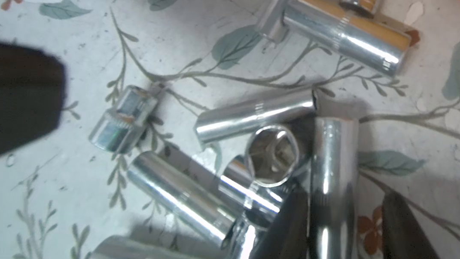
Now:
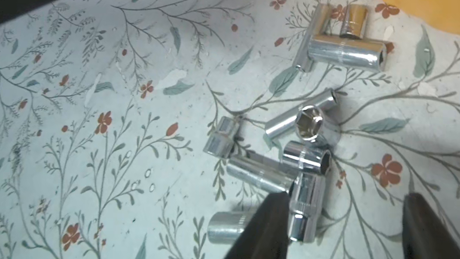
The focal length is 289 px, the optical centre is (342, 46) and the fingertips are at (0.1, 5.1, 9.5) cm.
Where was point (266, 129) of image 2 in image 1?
[200, 124]
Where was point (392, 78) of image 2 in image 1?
[409, 89]
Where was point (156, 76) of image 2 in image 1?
out of view
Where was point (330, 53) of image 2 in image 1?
[321, 29]
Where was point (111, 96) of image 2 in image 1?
out of view
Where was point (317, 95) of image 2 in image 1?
[288, 86]
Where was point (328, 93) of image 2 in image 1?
[307, 93]
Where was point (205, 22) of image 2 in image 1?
out of view
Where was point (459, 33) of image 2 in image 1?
out of view
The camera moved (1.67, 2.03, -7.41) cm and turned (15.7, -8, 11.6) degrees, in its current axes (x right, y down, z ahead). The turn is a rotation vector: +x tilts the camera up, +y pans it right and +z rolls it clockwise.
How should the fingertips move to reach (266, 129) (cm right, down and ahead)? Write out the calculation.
Same point in image 1: (200, 124)
Lens distortion: small
With the camera's turn undone = (200, 124) rotated by (-15.7, 8, -11.6) degrees = (260, 237)
Disparity in y = 237 − 129 = 108 px
Pixels from centre = 237 − 46 = 191 px
Depth = (focal length × move down − pixels from centre × move ahead) / disparity = (289 × 2.03 − 191 × (-7.41)) / 108 = (586.67 − (-1415.31)) / 108 = 2001.98 / 108 = 18.5 cm
Right of the camera ≈ -4.9 cm
Down from the camera ≈ 5.0 cm
Offset = (right, down, depth) − fingertips = (-4.9, 5.0, 18.5) − (0.1, 5.1, 9.5) = (-5.0, -0.1, 9.0) cm
Between the fingers? no
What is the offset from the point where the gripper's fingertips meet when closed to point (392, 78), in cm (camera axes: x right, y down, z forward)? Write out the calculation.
Same point in image 1: (409, 89)
Lens distortion: small
With the camera's turn undone = (409, 89) rotated by (-15.7, 8, -11.6) degrees = (478, 158)
Disparity in x = 478 − 392 = 86 px
Pixels from centre = 478 − 342 = 136 px
Depth = (focal length × move right − pixels from centre × move ahead) / disparity = (289 × 1.67 − 136 × (-7.41)) / 86 = (482.63 − (-1007.76)) / 86 = 1490.39 / 86 = 17.3 cm
Right of the camera = (x − centre x) × depth / focal length = (392 − 342) × 17.3 / 289 = 3.0 cm
Down from the camera = (y − centre y) × depth / focal length = (78 − 46) × 17.3 / 289 = 1.9 cm
Offset = (right, down, depth) − fingertips = (3.0, 1.9, 17.3) − (0.1, 5.1, 9.5) = (2.9, -3.2, 7.8) cm
Between the fingers? no
